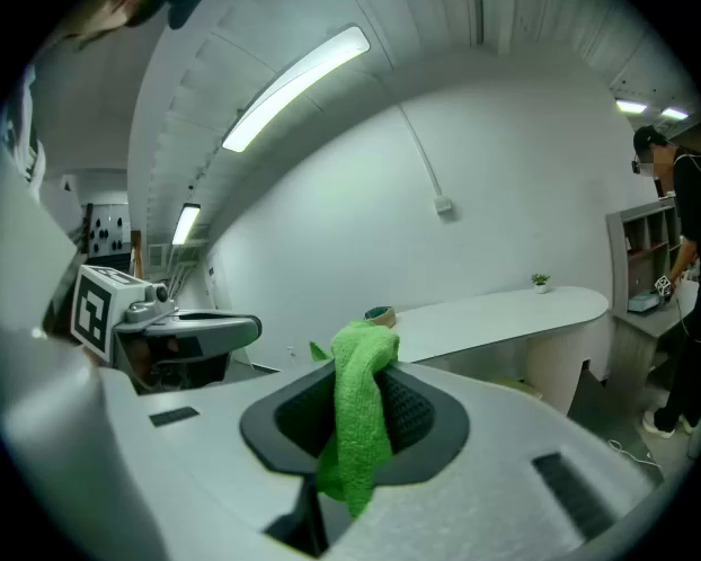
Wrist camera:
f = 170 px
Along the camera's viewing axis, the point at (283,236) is 1.61 meters out.
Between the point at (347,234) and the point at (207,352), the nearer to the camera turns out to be the point at (207,352).
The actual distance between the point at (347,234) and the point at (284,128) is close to 1.34 meters.
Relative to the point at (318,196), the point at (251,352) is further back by 1.11 meters.
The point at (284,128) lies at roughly 1.29 meters from the camera.
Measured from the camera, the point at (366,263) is 1.20 meters away.
